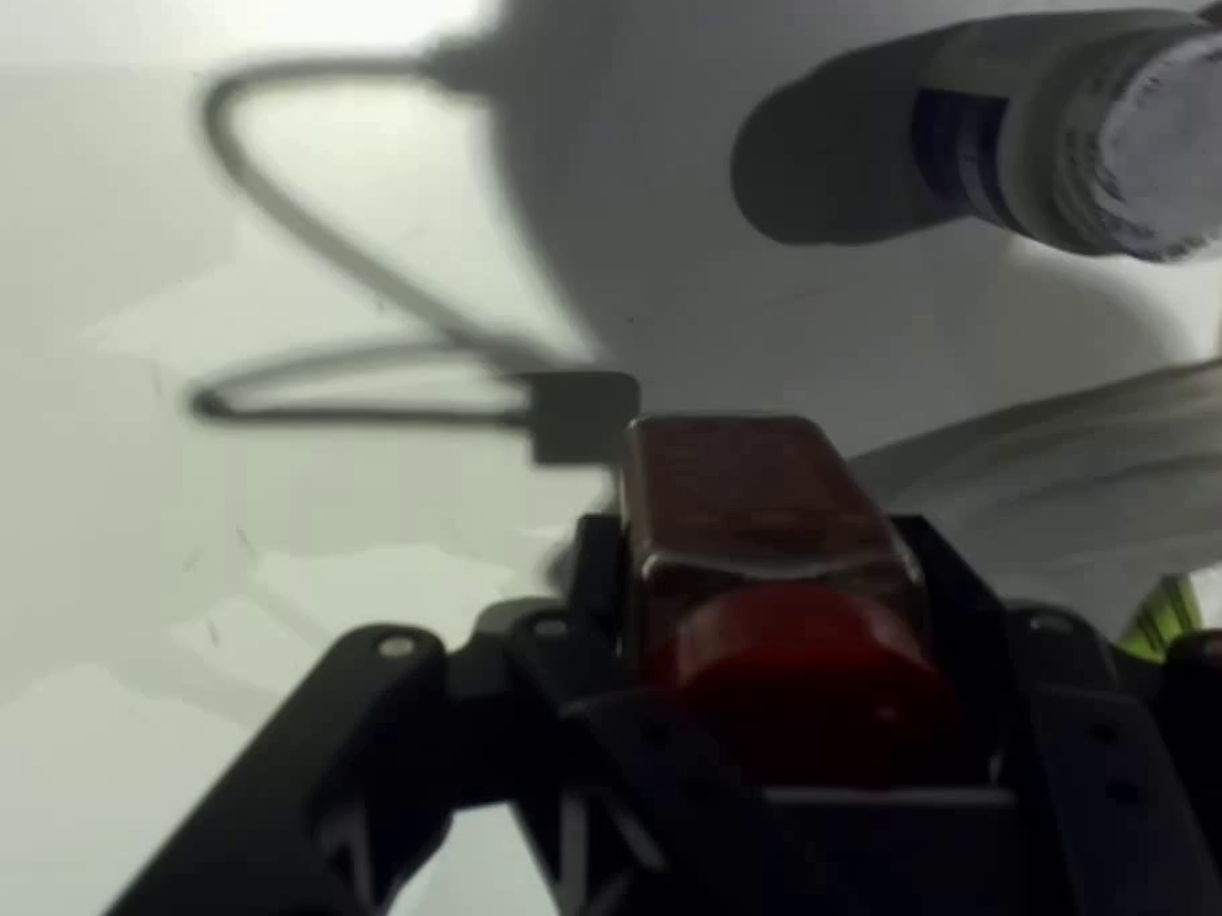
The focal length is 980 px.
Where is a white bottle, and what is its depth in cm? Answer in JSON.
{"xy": [1114, 122], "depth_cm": 16.6}
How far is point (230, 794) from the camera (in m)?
0.094
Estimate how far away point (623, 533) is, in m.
0.159
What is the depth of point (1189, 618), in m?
0.261
